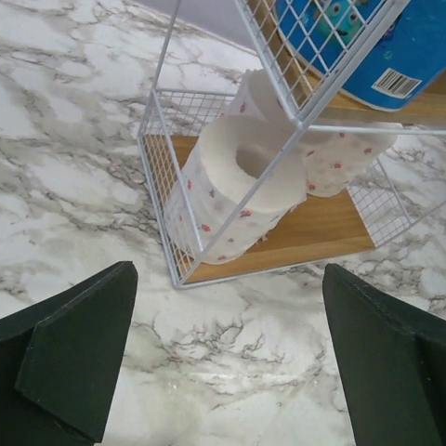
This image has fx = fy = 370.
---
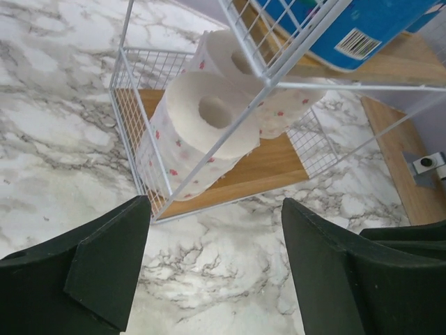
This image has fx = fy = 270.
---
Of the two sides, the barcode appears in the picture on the right.
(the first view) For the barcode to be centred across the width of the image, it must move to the left.
